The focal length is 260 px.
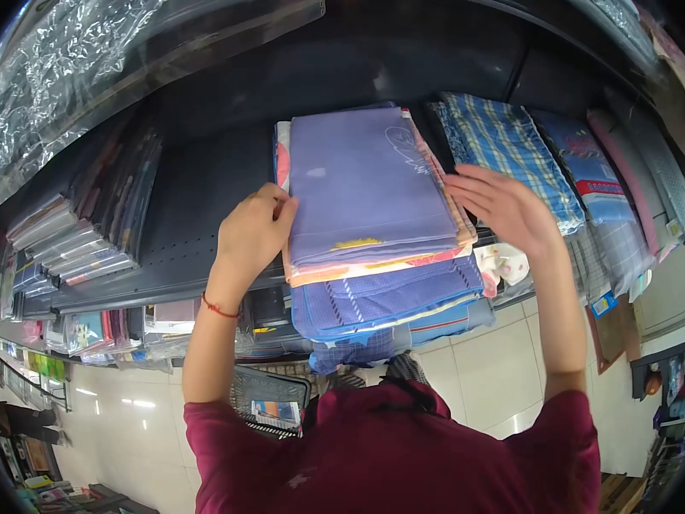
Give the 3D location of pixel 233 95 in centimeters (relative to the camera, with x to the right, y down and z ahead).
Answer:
(-26.5, -39.4, 50.9)

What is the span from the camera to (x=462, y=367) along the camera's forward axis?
1.30m

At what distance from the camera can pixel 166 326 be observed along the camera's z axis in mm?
469

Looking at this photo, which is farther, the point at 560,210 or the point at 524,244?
the point at 560,210

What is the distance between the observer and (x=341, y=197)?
33.8 centimetres

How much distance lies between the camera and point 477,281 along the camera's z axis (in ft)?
0.94

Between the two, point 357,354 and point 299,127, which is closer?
point 299,127

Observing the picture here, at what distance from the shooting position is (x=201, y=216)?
0.39 meters

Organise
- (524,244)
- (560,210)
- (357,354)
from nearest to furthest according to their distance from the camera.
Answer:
(524,244), (560,210), (357,354)

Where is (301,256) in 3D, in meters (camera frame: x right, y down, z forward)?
(-0.047, 0.000, 0.298)

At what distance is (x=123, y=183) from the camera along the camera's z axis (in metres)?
0.31

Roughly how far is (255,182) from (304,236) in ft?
0.68

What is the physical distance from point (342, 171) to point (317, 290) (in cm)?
17.1

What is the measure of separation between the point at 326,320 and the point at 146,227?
0.38 m

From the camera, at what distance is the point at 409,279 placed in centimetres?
30.4

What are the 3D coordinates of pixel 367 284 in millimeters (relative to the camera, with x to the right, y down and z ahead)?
(30, 32, 304)

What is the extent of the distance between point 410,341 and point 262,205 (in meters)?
0.97

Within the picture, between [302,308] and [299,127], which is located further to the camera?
[299,127]

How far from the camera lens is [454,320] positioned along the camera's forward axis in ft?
3.49

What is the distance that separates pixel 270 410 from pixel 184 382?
838 mm

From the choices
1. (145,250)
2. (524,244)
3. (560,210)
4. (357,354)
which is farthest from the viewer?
(357,354)

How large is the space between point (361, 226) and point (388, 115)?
0.742ft

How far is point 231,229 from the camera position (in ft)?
0.85
